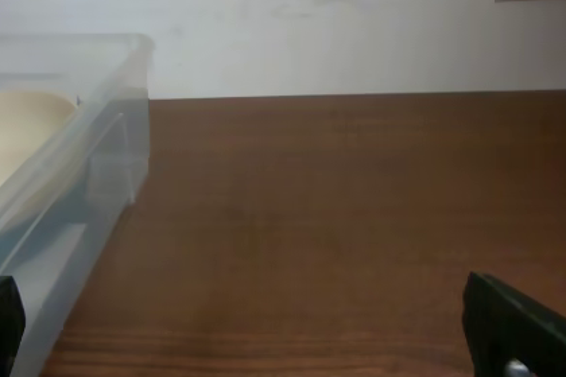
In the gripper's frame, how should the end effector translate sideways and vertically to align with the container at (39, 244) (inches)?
4.3 in to the left, 3.3 in down
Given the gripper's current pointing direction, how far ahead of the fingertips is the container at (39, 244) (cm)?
approx. 12.4 cm
